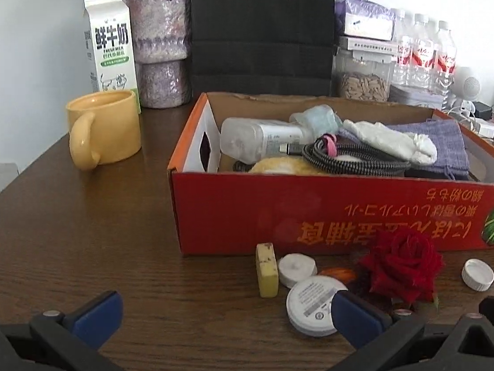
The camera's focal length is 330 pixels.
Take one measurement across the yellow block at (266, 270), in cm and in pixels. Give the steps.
Real size ~ 3.7 cm
Edge pixels: (263, 243), (270, 297)
Size in pixels = sqrt((270 - 263)**2 + (297 - 243)**2) = 54 px
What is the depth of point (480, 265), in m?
0.210
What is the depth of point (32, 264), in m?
0.238
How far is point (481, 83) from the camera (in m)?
0.545
